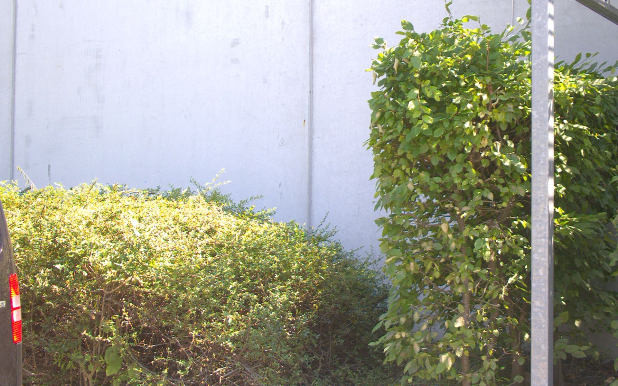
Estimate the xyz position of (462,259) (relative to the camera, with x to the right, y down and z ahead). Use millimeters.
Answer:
(690, 310, 4888)

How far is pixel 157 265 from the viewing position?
5.59 meters

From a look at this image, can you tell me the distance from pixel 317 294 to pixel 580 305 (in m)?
1.35

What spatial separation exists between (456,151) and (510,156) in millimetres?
351

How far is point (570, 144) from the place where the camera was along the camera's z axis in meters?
5.10

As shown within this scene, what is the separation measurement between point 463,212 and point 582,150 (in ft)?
2.64

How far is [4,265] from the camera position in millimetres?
4675

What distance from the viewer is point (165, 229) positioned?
579cm

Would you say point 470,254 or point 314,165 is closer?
point 470,254

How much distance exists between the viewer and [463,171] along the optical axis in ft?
16.0

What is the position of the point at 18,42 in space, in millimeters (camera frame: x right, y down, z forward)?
(-2428, -1229, 9289)

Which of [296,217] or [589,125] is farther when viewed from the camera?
[296,217]

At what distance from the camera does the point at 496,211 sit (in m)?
5.55

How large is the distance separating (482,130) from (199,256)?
1.53 metres

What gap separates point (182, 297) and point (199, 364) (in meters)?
0.34

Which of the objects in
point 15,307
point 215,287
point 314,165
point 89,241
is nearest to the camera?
point 15,307

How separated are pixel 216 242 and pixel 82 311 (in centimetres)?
81

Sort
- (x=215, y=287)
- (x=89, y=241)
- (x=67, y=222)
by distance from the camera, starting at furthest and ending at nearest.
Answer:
(x=67, y=222)
(x=89, y=241)
(x=215, y=287)

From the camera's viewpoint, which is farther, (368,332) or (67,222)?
(368,332)

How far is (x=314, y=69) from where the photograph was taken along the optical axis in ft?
25.8

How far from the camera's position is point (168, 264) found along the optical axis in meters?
5.51

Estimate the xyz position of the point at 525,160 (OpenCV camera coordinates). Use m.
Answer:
(0.99, -0.13, 4.99)

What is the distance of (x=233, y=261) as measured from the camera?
18.2ft
